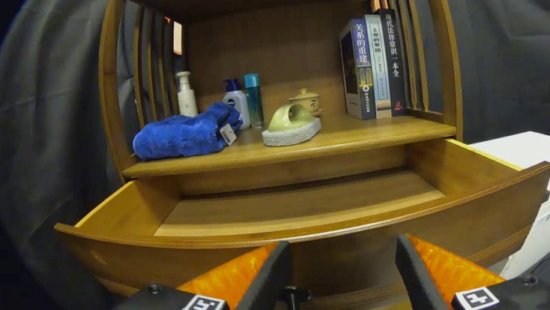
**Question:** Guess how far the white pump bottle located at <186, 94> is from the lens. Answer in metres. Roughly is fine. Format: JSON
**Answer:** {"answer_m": 0.57}

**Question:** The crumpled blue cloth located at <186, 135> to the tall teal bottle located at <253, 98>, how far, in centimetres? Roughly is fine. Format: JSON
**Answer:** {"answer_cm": 26}

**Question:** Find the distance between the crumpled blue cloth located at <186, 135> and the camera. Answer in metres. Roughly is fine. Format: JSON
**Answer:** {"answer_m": 0.37}

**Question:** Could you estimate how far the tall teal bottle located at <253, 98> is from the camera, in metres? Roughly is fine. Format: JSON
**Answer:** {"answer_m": 0.58}

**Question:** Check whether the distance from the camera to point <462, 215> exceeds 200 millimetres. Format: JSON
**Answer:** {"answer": false}

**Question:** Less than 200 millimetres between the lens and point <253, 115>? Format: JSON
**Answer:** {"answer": false}

